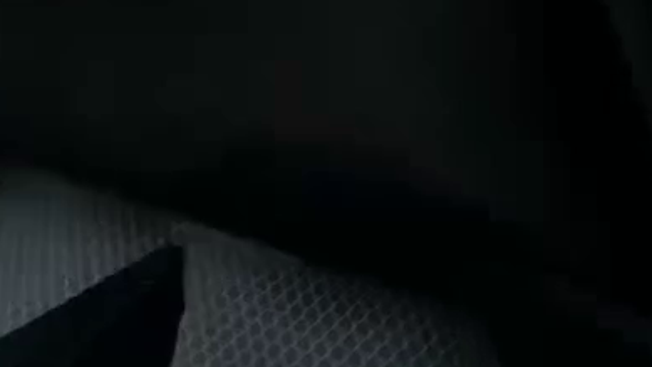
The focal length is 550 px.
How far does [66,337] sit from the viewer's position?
2.57 inches

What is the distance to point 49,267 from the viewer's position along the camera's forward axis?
11.3cm

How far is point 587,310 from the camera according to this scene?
0.265 ft

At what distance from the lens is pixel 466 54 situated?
0.128 meters

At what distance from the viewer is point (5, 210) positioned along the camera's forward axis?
0.118 metres

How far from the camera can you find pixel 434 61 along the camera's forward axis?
127mm

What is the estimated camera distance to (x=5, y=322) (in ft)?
0.356
